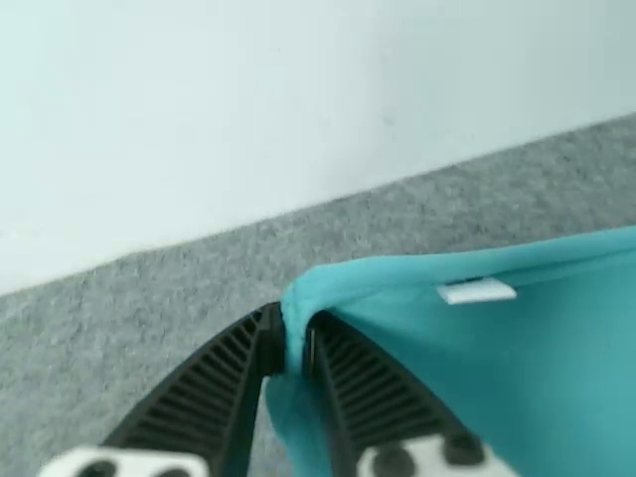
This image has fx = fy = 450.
In this picture, how far from the camera is pixel x=512, y=96?
Options: 24.2cm | 13.7cm | 7.8cm
24.2cm
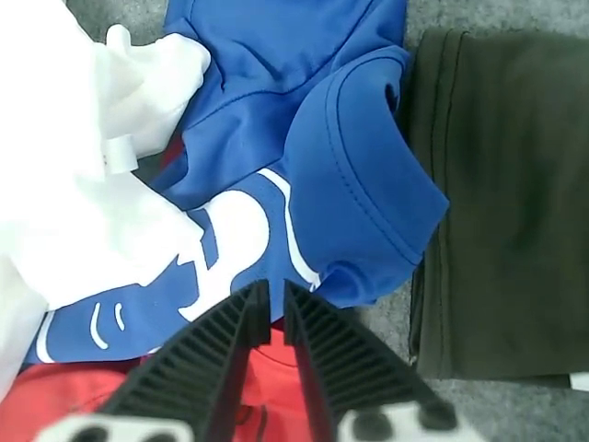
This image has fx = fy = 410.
In this picture, how far from the camera is the red shirt at x=55, y=405?
Options: 17.2cm | 9.5cm
17.2cm
